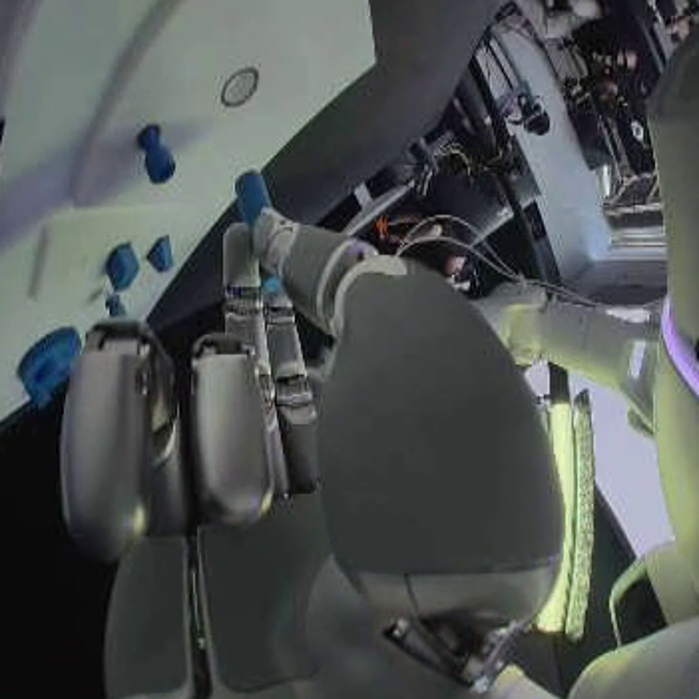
The point at x=166, y=128 appears at a camera distance of 9 cm.
The point at x=349, y=66 appears at a camera distance of 16 cm.
The point at x=146, y=313 appears at a camera distance of 28 cm.
